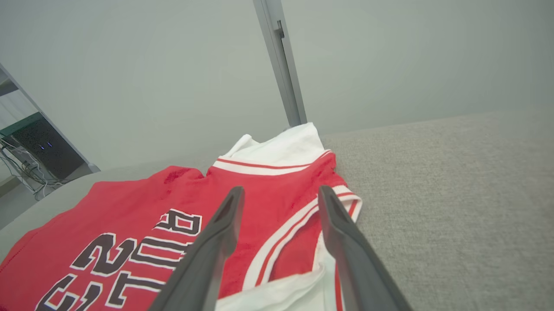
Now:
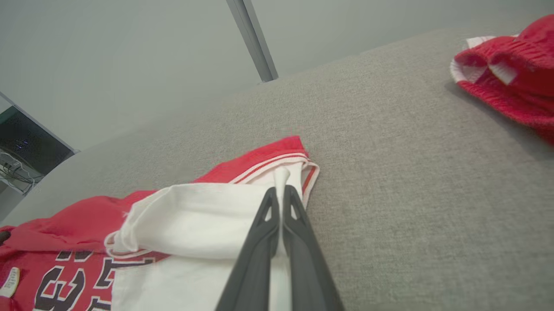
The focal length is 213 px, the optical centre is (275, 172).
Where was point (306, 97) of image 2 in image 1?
[355, 181]
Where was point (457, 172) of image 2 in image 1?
out of view
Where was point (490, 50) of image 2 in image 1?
out of view
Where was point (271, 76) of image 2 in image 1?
[300, 122]
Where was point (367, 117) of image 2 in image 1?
[456, 244]
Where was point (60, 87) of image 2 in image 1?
[89, 103]
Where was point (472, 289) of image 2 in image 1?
out of view
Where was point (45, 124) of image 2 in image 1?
[67, 134]
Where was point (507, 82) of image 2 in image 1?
out of view
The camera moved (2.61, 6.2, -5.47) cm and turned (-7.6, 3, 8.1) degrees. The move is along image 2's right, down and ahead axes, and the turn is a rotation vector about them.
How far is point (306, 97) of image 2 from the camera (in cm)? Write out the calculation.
Same point in image 1: (355, 181)
Lens distortion: small
Without the rotation = (355, 181) rotated by (7.6, -3, -8.1) degrees = (341, 142)
Disparity in y = 142 - 97 = 45 px
Pixels from centre = 142 - 172 = -30 px
Depth = (focal length × move down - pixels from centre × move ahead) / disparity = (213 × 6.2 - (-30) × (-5.47)) / 45 = (1320.6 - 164.1) / 45 = 1156.5 / 45 = 25.7 cm
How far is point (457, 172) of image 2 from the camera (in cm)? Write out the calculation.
Same point in image 1: out of view, so can't triangulate
Depth by eye ≈ 13.3 cm
